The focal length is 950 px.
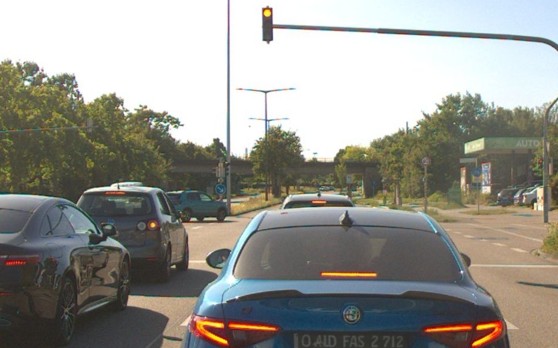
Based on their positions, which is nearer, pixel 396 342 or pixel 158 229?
pixel 396 342

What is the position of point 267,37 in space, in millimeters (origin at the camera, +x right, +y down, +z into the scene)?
(-281, -3324, 24528)

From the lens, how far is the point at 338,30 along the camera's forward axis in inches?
973

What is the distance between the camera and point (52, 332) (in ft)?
30.8

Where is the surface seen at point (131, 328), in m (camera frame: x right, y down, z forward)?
(-1.64, 1.64, 10.71)

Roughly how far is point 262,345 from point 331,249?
22.7 inches

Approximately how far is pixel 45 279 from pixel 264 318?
485 centimetres

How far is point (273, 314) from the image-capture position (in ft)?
14.9

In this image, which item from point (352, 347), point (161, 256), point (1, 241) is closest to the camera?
point (352, 347)

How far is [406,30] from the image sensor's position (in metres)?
24.7

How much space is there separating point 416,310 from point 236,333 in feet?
2.92

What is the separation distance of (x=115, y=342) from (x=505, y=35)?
17314 millimetres

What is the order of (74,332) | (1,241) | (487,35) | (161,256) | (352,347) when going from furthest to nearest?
(487,35) > (161,256) > (74,332) > (1,241) > (352,347)

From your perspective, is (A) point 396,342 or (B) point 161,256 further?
(B) point 161,256

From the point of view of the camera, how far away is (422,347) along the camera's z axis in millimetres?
4581

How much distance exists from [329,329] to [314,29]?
20.9 meters

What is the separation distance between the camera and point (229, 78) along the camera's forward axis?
203ft

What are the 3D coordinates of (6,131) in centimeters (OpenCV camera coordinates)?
(-2044, -302, 7354)

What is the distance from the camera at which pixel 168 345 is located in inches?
376

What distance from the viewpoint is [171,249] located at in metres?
16.6

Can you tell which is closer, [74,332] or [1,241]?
[1,241]

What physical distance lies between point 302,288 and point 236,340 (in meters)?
0.40

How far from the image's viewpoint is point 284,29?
24.7 metres
